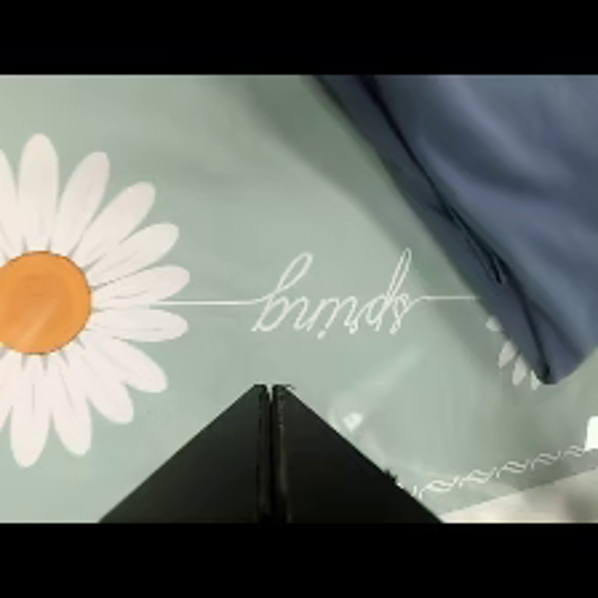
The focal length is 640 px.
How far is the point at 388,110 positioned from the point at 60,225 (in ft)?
0.539

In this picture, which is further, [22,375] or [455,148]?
[455,148]

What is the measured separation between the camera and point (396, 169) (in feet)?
1.062

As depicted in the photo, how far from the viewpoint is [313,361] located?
0.313 meters

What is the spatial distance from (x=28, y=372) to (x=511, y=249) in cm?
26.3

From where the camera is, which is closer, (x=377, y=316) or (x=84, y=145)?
(x=84, y=145)

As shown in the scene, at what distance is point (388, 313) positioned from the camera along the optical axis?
0.336m

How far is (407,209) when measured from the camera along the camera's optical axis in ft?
1.090

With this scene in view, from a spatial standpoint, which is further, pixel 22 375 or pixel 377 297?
pixel 377 297

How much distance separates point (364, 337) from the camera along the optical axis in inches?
12.96

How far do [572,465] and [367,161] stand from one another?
0.947 ft

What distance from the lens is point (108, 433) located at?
0.259 meters

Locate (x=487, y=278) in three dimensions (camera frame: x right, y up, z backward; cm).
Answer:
(12.2, 1.8, -37.5)

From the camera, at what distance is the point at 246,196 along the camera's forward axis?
0.279m

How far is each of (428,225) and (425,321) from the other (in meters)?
0.053

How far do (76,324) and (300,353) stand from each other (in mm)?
109

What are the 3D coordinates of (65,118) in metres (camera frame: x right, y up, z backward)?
(-0.078, 0.069, -0.233)

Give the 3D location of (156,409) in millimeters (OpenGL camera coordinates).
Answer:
(-52, -42, -270)

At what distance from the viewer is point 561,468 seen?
45.2 centimetres

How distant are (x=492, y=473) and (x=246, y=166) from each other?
0.259 meters

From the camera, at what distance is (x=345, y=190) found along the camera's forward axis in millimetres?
308
